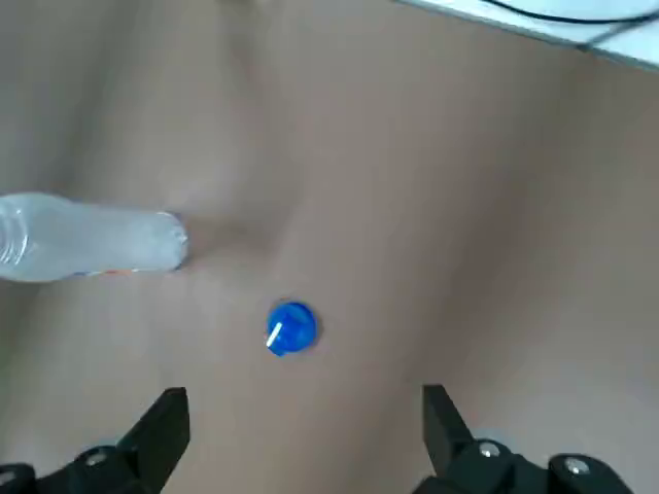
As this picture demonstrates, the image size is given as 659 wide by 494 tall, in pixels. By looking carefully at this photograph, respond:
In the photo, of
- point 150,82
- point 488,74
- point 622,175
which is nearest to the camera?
point 622,175

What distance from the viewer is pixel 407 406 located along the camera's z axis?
48.0cm

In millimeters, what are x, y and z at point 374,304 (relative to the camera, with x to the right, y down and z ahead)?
(54, 68, 493)

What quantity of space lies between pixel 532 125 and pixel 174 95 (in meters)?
0.48

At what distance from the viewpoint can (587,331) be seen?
0.43 metres

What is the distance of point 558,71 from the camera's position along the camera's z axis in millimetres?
440

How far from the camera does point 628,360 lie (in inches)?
16.42

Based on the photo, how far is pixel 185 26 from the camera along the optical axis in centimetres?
57.6

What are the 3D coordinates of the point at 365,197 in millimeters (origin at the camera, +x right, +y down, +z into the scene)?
(43, -65, 499)

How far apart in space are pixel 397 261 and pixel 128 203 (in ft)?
1.35

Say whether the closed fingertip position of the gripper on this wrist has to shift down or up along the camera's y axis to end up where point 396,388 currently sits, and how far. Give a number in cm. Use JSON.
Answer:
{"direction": "down", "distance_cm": 11.6}

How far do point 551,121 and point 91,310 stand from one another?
685 millimetres

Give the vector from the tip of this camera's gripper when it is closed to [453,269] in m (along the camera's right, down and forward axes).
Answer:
(0.153, -0.031, 0.312)

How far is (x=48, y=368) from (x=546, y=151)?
2.567 feet

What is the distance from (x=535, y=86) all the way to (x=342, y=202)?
0.843 feet

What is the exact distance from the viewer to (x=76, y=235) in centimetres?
38.7

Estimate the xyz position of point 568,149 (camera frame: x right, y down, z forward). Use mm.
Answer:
(262, -109, 436)

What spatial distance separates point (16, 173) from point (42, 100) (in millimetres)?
130

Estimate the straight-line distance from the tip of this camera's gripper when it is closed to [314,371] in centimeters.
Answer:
37.2

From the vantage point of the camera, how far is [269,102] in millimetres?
537

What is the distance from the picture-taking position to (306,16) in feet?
1.72

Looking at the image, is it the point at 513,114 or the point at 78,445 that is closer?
the point at 513,114

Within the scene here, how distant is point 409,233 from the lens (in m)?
0.48

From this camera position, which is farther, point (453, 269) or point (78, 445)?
point (78, 445)

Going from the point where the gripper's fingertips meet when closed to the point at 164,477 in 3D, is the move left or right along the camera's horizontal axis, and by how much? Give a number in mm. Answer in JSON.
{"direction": "left", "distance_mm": 42}

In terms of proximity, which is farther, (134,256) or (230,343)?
(230,343)

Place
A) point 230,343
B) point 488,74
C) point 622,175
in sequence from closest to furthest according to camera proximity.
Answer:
1. point 622,175
2. point 488,74
3. point 230,343
